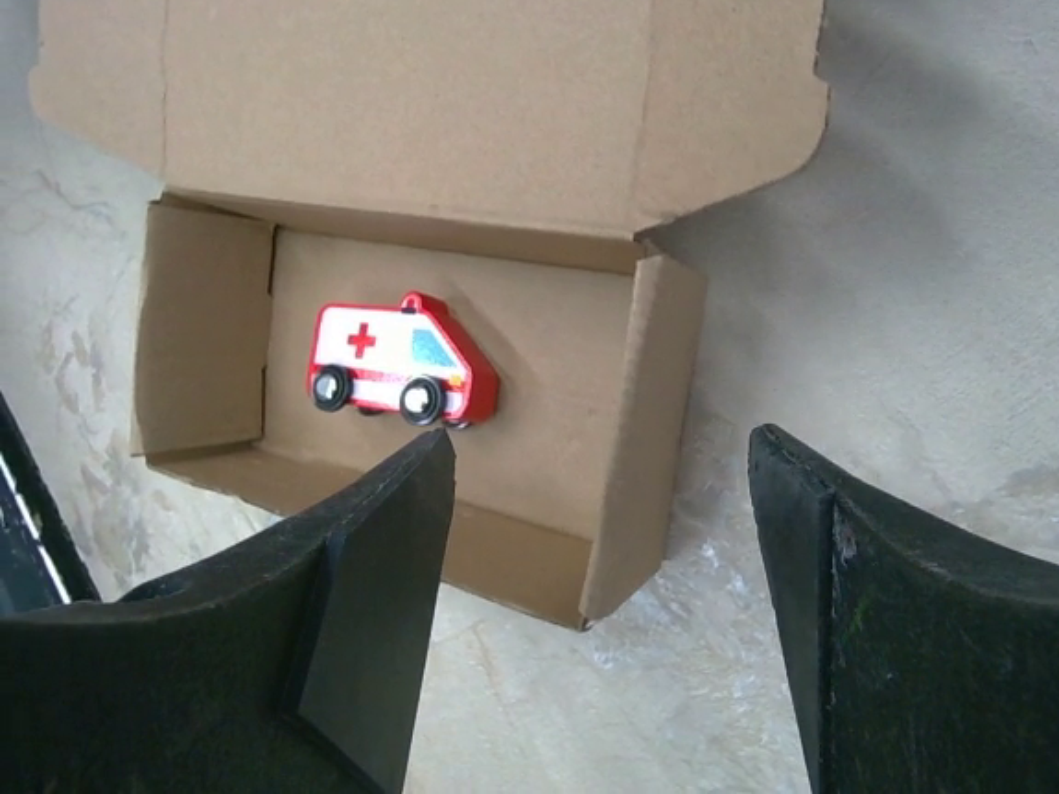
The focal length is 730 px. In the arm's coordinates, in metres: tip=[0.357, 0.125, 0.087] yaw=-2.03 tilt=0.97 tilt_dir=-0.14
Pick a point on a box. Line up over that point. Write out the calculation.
Box: at (452, 104)
Spot straight below the gripper: (653, 425)
Gap right in the image ≈ -0.052 m
Gap up in the image ≈ 0.084 m
Image right, in the arm's axes = (cos(yaw), sin(yaw)) = (cos(-2.03), sin(-2.03)) = (-0.443, -0.896)
Image up, in the arm's axes = (-sin(yaw), cos(yaw)) = (0.896, -0.443)
Move = gap right × image right + gap up × image up = -0.052 × (-0.443, -0.896) + 0.084 × (0.896, -0.443) = (0.098, 0.009) m
Goal = tip + move = (0.357, 0.125) + (0.098, 0.009) = (0.455, 0.134) m
Distance to move = √(0.098² + 0.009²) = 0.098 m
Lined up already (within 0.02 m)? 0.098 ≥ 0.02, so no
